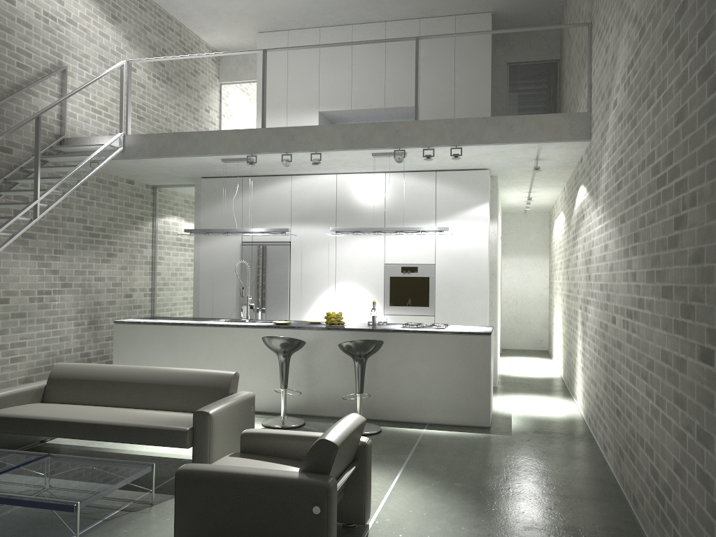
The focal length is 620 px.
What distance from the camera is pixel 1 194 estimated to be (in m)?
6.97

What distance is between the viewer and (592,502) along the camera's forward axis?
4255mm

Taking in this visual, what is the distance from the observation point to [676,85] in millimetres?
3158

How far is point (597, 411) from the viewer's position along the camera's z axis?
590 cm

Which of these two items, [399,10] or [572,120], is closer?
[572,120]

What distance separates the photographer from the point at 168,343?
721 cm

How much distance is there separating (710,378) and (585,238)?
455 centimetres

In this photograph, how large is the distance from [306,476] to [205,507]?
54 centimetres

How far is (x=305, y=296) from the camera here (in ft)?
28.9

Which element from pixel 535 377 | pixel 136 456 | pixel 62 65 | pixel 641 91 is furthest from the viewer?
pixel 535 377

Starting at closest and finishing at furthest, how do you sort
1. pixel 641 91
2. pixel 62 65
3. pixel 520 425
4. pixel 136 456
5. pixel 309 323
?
pixel 641 91, pixel 136 456, pixel 520 425, pixel 309 323, pixel 62 65

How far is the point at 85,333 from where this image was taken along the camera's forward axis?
856 cm

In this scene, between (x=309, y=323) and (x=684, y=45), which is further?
(x=309, y=323)

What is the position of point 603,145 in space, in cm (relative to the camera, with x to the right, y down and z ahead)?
(223, -112, 563)

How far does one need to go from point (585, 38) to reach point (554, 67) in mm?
4057

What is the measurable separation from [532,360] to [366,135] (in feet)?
21.4

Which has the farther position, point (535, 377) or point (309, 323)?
point (535, 377)

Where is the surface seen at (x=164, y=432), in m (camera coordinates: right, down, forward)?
(-1.41, 1.20, 4.54)

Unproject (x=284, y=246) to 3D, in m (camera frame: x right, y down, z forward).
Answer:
(-1.05, -0.31, 8.86)

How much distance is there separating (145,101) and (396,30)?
4394 millimetres

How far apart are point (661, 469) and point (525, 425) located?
10.3 feet

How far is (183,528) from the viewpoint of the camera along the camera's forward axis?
3130mm

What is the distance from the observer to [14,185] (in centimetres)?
725
